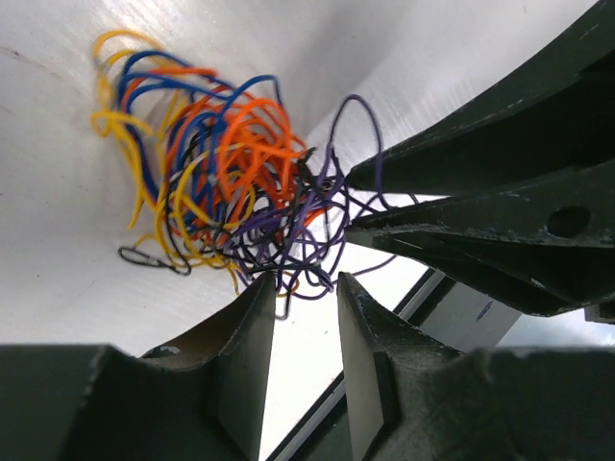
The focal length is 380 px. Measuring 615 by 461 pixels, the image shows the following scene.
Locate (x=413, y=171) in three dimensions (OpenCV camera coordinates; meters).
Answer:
(0.039, -0.024, 0.142)

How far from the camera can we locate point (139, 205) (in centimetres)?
14.1

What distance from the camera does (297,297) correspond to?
208 millimetres

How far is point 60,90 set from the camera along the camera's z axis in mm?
116

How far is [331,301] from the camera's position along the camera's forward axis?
0.223m

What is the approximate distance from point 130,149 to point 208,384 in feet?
0.360

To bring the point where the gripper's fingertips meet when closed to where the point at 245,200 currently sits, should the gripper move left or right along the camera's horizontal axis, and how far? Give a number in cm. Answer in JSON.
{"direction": "left", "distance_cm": 2.3}

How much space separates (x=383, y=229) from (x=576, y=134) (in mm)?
64

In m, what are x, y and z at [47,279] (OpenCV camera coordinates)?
(-0.096, 0.016, 0.137)

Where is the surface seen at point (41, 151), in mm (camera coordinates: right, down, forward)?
(-86, -27, 120)

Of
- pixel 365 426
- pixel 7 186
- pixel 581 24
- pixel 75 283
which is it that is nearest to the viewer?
pixel 365 426

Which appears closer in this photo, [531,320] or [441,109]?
[441,109]

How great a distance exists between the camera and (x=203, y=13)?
12.7 centimetres

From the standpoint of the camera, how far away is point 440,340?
306mm

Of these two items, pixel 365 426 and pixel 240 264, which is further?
pixel 240 264

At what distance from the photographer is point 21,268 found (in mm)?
131

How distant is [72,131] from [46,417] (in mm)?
118

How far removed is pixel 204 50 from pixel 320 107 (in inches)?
2.13

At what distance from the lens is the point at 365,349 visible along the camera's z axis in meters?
0.076

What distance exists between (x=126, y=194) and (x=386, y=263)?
15.3cm

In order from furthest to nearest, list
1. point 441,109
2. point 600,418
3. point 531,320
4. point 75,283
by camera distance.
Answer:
point 531,320
point 441,109
point 75,283
point 600,418

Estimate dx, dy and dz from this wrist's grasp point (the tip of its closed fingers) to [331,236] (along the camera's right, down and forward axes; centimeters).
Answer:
(1.3, -1.7, 4.9)

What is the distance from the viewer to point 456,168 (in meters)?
0.136

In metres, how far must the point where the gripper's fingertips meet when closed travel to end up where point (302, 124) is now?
0.067

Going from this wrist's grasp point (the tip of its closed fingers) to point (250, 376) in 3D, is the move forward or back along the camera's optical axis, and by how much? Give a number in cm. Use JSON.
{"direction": "back", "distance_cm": 7.0}

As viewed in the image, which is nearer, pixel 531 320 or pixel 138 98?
pixel 138 98

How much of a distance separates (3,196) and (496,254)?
163 millimetres
